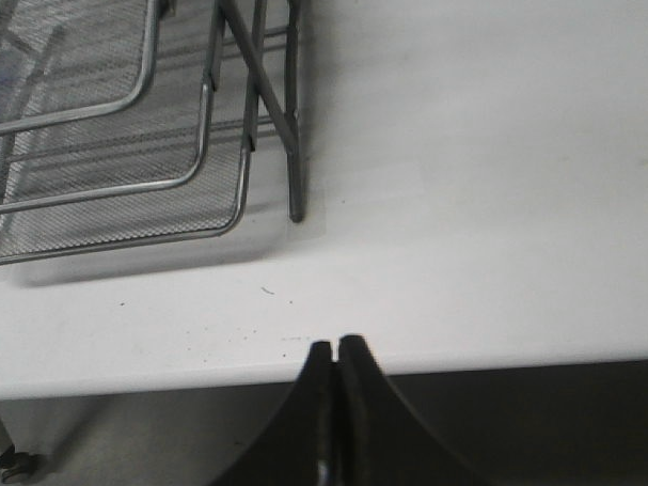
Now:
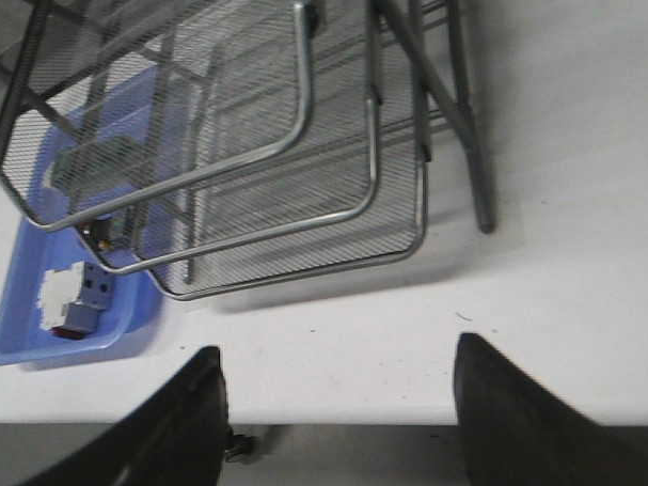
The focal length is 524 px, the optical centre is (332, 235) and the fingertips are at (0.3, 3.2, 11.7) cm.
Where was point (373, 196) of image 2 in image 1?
[198, 168]
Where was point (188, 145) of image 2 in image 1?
[13, 108]
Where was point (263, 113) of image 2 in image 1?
[100, 85]
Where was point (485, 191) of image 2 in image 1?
[298, 188]
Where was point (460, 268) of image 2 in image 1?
[270, 250]
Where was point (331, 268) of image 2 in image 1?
[149, 240]
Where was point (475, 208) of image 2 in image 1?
[289, 201]
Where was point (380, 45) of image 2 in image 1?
[221, 51]
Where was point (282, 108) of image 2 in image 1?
[122, 79]
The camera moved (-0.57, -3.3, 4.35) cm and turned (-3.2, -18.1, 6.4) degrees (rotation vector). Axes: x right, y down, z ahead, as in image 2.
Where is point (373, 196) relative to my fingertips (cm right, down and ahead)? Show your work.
Same point in image 1: (198, 168)
Lens distortion: small
Corrected for the turn = (198, 168) rotated by (3.2, 18.1, -6.4) degrees = (358, 146)
Disparity in y = 146 - 196 = -50 px
Pixels from centre = 146 - 235 = -89 px
Depth = (focal length · move down - pixels from centre · move ahead) / disparity = (524 · (-3.3) - (-89) · 4.35) / (-50) = (-1729.2 - (-387.15)) / (-50) = -1342.05 / (-50) = 26.8 cm
Right of the camera = (x - centre x) · depth / focal length = (373 - 332) · 26.8 / 524 = 2.1 cm
Down from the camera = (y - centre y) · depth / focal length = (196 - 235) · 26.8 / 524 = -2.0 cm
Offset = (right, down, depth) - fingertips = (2.1, -2.0, 26.8) - (0.3, 3.2, 11.7) = (1.8, -5.2, 15.1) cm
Would the fingertips close on that exact spot? no
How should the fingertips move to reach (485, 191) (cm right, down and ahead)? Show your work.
Same point in image 1: (298, 188)
Lens distortion: small
Corrected for the turn = (298, 188) rotated by (3.2, 18.1, -6.4) degrees = (459, 151)
Disparity in y = 151 - 191 = -40 px
Pixels from centre = 151 - 235 = -84 px
Depth = (focal length · move down - pixels from centre · move ahead) / disparity = (524 · (-3.3) - (-84) · 4.35) / (-40) = (-1729.2 - (-365.4)) / (-40) = -1363.8 / (-40) = 34.1 cm
Right of the camera = (x - centre x) · depth / focal length = (485 - 332) · 34.1 / 524 = 10.0 cm
Down from the camera = (y - centre y) · depth / focal length = (191 - 235) · 34.1 / 524 = -2.9 cm
Offset = (right, down, depth) - fingertips = (10.0, -2.9, 34.1) - (0.3, 3.2, 11.7) = (9.7, -6.1, 22.4) cm
Would the fingertips close on that exact spot? no
